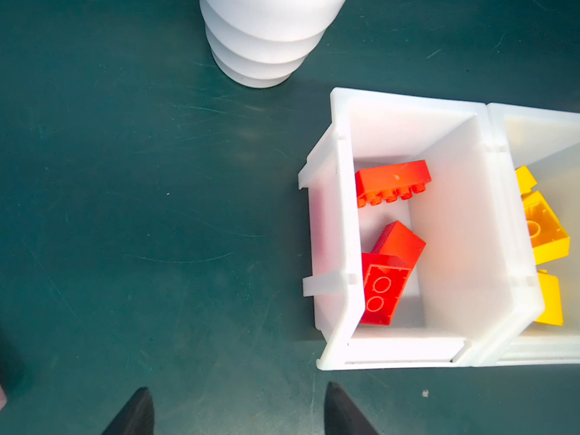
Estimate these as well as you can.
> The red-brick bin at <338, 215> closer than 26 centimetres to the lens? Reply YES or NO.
YES
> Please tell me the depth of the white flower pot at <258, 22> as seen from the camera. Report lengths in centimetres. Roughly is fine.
21
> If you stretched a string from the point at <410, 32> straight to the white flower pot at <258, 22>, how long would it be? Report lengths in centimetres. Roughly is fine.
23
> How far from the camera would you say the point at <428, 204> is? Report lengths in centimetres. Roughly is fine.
28
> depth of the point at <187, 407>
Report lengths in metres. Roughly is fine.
0.20
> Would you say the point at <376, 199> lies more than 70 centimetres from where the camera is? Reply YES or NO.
NO
